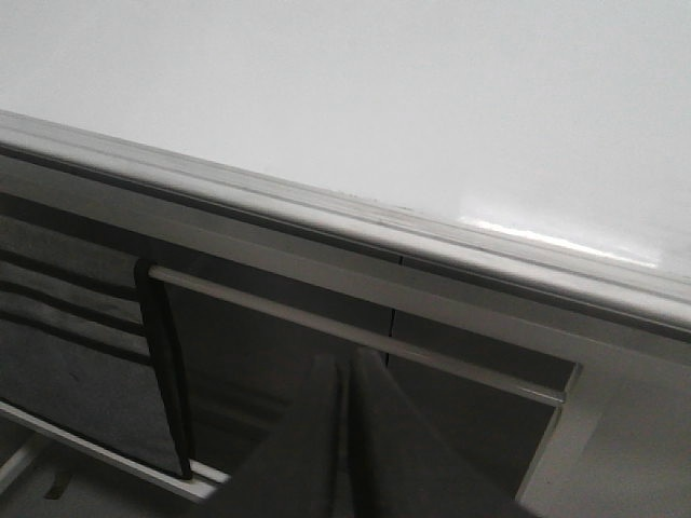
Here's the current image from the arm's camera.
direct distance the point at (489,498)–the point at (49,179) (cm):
35
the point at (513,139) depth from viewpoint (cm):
23
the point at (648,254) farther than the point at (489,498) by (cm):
15
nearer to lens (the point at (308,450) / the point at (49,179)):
point at (308,450)
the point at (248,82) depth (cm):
27
